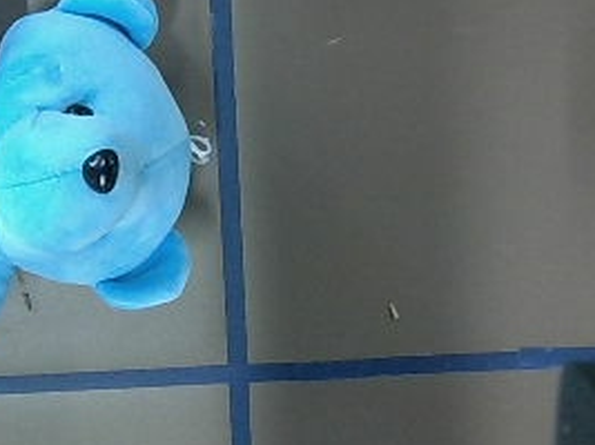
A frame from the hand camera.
> Determine whether pixel [72, 256] is positioned farther from the camera than pixel [578, 210].
A: Yes
B: No
B
> How far off is pixel [359, 263] from whoever took this picture?
A: 49.8 cm
B: 23.9 cm
A
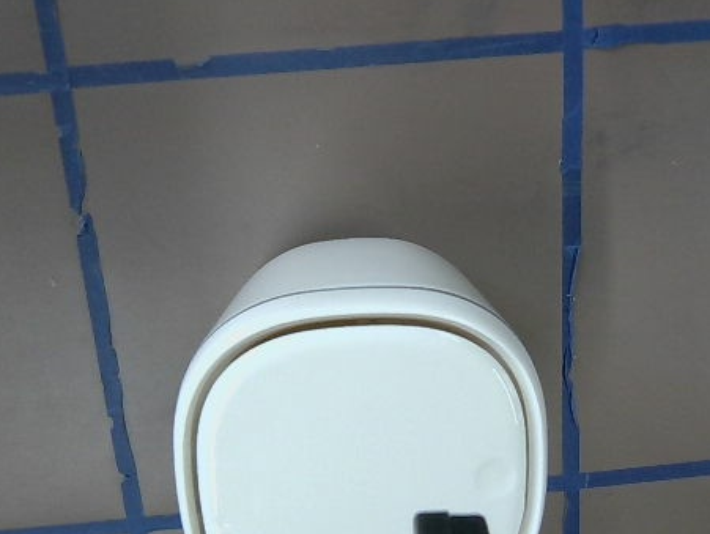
> Determine whether pixel [432, 361] is positioned farther from the camera than pixel [98, 415].
A: No
B: Yes
A
> How far off is pixel [591, 307] from whoever took this picture?
A: 38.0 cm
B: 18.1 cm
A
